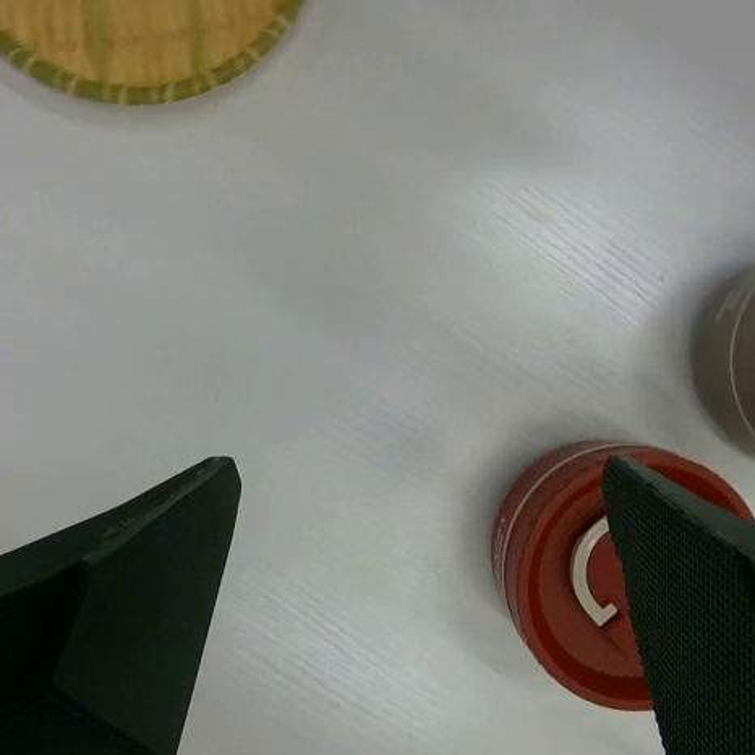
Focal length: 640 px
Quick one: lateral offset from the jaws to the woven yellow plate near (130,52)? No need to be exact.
14 centimetres to the left
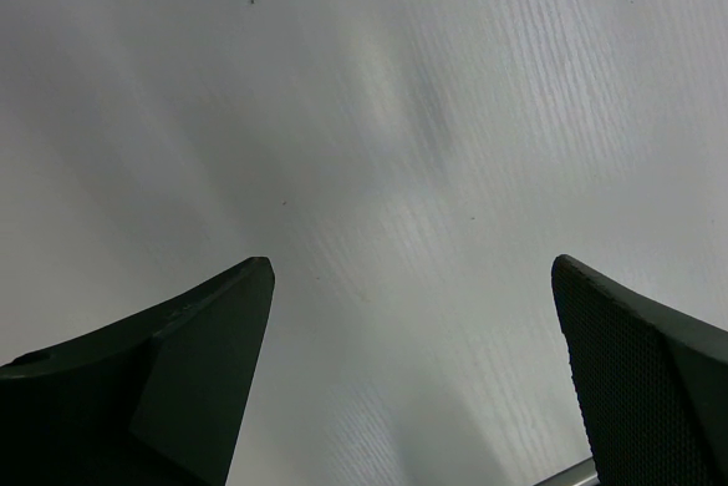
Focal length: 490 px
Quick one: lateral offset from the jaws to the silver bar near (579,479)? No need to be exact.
11 centimetres to the right
